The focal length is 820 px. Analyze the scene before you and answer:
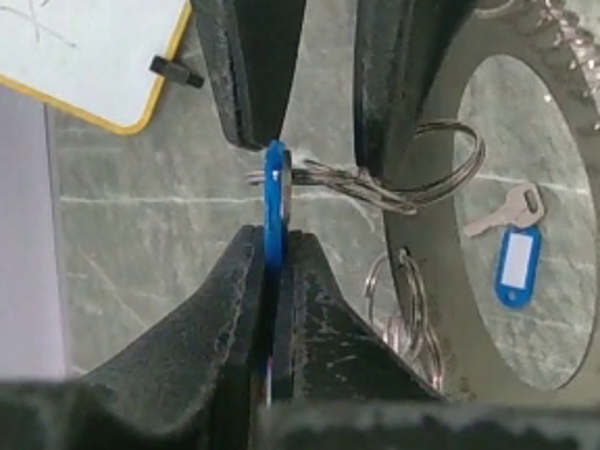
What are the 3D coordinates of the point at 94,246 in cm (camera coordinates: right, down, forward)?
(-17.4, 1.8, 70.1)

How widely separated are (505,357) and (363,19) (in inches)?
14.64

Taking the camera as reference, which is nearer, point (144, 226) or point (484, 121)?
point (484, 121)

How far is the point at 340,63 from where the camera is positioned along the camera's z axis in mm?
550

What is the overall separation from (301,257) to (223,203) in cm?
48.8

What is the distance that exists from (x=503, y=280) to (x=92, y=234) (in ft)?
1.242

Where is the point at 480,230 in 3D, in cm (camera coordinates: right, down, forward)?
(10.5, 0.3, 47.6)

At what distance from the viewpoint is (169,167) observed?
25.55 inches

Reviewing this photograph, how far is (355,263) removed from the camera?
53.3 cm

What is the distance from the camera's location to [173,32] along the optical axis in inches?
24.21

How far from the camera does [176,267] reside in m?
0.638

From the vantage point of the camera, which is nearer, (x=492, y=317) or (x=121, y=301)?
(x=492, y=317)

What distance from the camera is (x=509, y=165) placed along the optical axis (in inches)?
18.45

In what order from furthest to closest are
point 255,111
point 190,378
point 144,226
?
1. point 144,226
2. point 255,111
3. point 190,378

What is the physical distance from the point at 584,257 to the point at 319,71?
22.2 centimetres

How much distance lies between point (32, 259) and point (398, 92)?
2.184 ft

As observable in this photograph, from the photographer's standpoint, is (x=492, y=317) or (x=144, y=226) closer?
(x=492, y=317)

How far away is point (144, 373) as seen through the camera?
85 millimetres

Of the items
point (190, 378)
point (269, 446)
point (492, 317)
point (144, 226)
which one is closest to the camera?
point (269, 446)

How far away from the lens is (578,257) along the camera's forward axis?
0.442 meters

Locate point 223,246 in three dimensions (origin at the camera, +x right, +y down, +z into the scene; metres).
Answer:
(-0.056, 0.015, 0.608)

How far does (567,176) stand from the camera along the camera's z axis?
447 mm

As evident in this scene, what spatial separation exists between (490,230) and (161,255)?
0.923 feet
